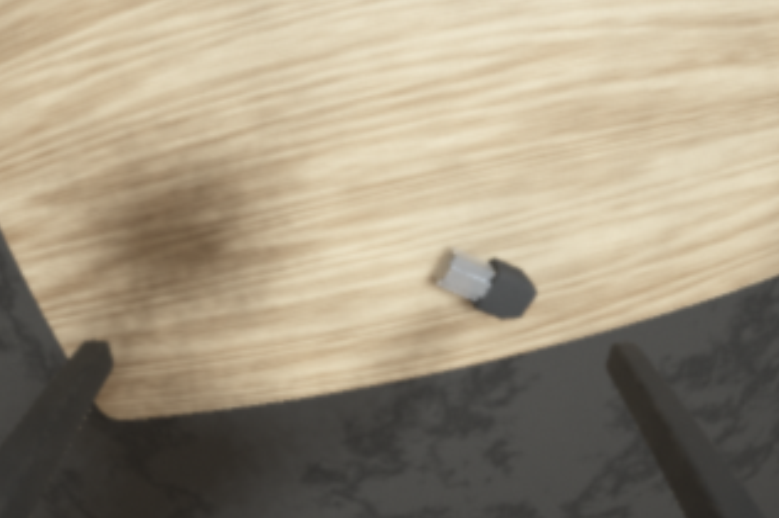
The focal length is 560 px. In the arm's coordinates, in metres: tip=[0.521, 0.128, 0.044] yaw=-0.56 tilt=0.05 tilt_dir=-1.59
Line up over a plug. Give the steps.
Plug: pixel (486, 284)
Going straight down, the gripper lands at: (353, 201)
Error right in the picture ≈ 0.042 m
Error up in the picture ≈ -0.024 m
Picture right, in the arm's axes = (cos(yaw), sin(yaw)) = (cos(-0.56), sin(-0.56)) = (0.847, -0.531)
Picture up, in the arm's axes = (-sin(yaw), cos(yaw)) = (0.531, 0.847)
Move = error right × picture right + error up × picture up = 0.042 × (0.847, -0.531) + (-0.024) × (0.531, 0.847) = (0.023, -0.043) m
Target = tip + move = (0.521, 0.128) + (0.023, -0.043) = (0.544, 0.085) m
Distance to move = √(0.023² + (-0.043)²) = 0.049 m
Lined up to begin with (within 0.02 m)? 0.049 ≥ 0.02, so no
